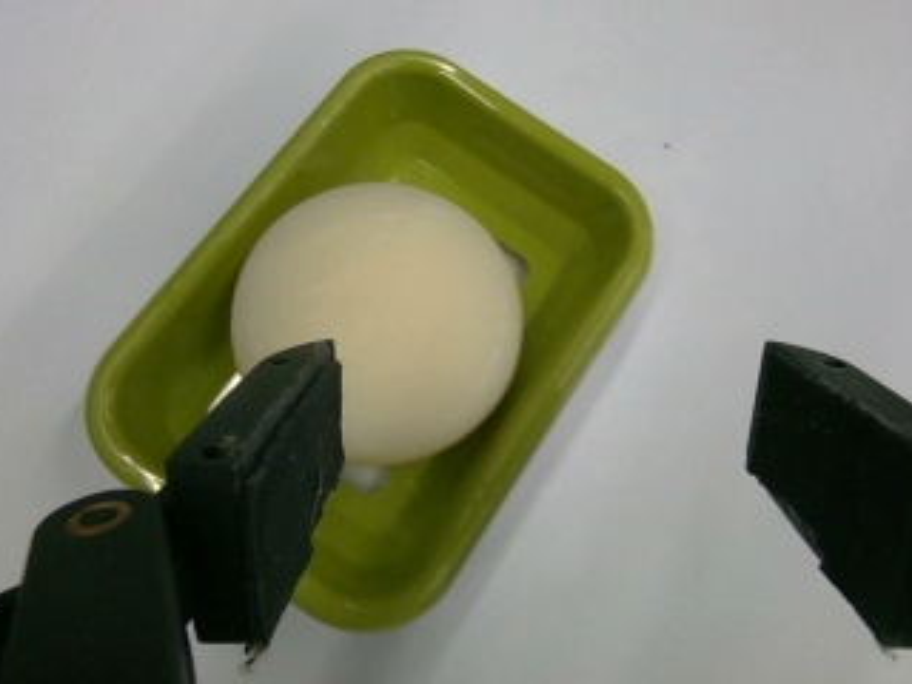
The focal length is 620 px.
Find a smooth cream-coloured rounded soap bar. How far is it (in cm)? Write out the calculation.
Position in the image: (377, 272)
Edge pixels: (275, 225), (491, 407)
Apparent span = √((491 - 275)² + (407 - 225)²) = 282 px
Actual span ≈ 6.5 cm
Depth = focal length × actual span / apparent span = 620 × 6.5 / 282 = 14.3 cm
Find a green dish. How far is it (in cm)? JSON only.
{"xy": [411, 123], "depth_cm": 18.1}
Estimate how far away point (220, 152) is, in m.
0.188
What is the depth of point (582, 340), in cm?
15.2
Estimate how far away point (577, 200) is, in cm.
17.1
